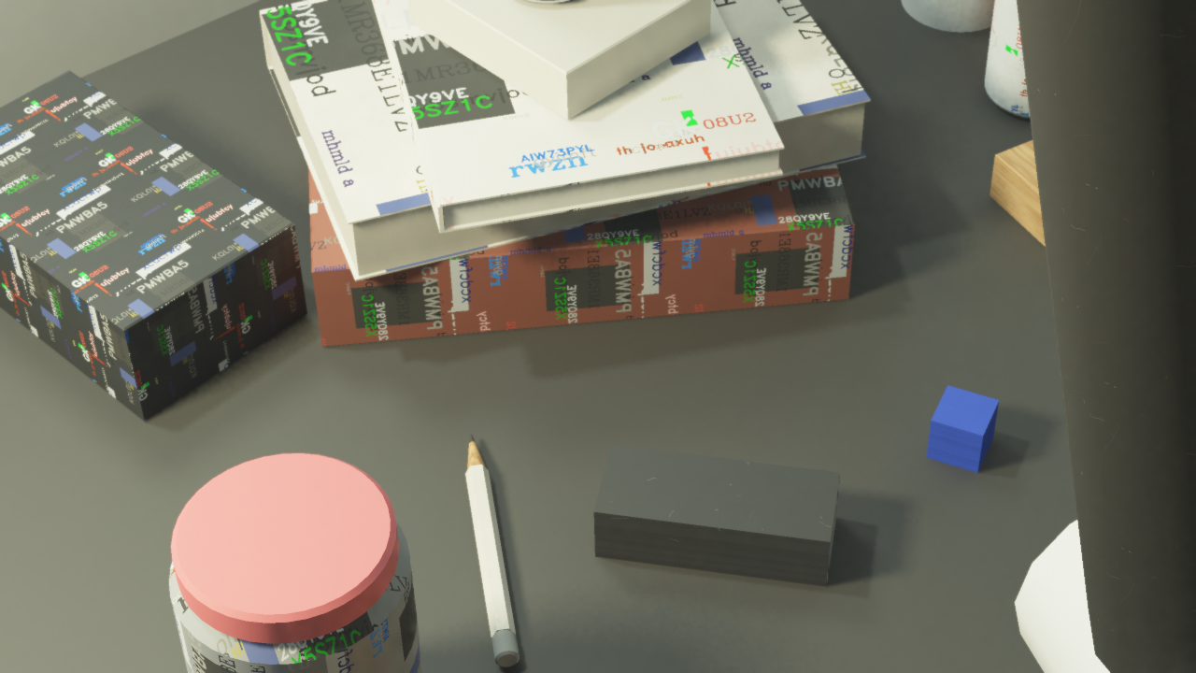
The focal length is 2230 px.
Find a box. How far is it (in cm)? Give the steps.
Pixel: (134, 249)
Edge pixels: (48, 343), (196, 157)
Size in pixels = √((196 - 48)² + (343 - 157)²) = 238 px
Actual size ≈ 11.0 cm
Distance = focal length · actual size / size in pixels = 2230 · 11.0 / 238 = 103.1 cm
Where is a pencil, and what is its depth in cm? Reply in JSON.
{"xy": [491, 560], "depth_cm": 92.0}
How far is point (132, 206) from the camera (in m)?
1.01
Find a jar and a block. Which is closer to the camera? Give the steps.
Jar: at (293, 572), depth ≈ 76.0 cm
Block: at (962, 428), depth ≈ 95.1 cm
Compare the depths: 76.0 < 95.1
Answer: jar
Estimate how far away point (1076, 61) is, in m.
0.53
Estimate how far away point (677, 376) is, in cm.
101.0
